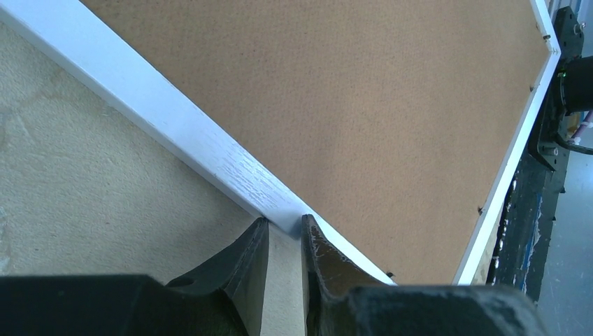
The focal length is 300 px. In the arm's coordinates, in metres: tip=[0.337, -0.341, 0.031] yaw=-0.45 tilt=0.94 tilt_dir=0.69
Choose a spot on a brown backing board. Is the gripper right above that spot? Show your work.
Brown backing board: pixel (367, 92)
Spot straight below the gripper: (275, 218)
Gap right in the picture ≈ 0.065 m
Gap up in the picture ≈ 0.075 m
Picture right, in the arm's axes = (cos(yaw), sin(yaw)) = (cos(-0.45), sin(-0.45)) = (0.900, -0.435)
Picture up, in the arm's axes = (-sin(yaw), cos(yaw)) = (0.435, 0.900)
Move = gap right × picture right + gap up × picture up = 0.065 × (0.900, -0.435) + 0.075 × (0.435, 0.900) = (0.091, 0.039) m
Target = tip + move = (0.337, -0.341) + (0.091, 0.039) = (0.428, -0.302) m
Distance to move = √(0.091² + 0.039²) = 0.099 m
Lined up (within 0.02 m)? 0.099 ≥ 0.02, so no
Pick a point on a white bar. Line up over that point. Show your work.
White bar: pixel (487, 220)
Spot straight below the gripper: (275, 218)
Gap right in the picture ≈ 0.225 m
Gap up in the picture ≈ -0.021 m
Picture right, in the arm's axes = (cos(yaw), sin(yaw)) = (cos(-0.45), sin(-0.45)) = (0.900, -0.435)
Picture up, in the arm's axes = (-sin(yaw), cos(yaw)) = (0.435, 0.900)
Move = gap right × picture right + gap up × picture up = 0.225 × (0.900, -0.435) + (-0.021) × (0.435, 0.900) = (0.193, -0.117) m
Target = tip + move = (0.337, -0.341) + (0.193, -0.117) = (0.530, -0.458) m
Distance to move = √(0.193² + (-0.117)²) = 0.226 m
Already lined up (within 0.02 m)? 0.226 ≥ 0.02, so no
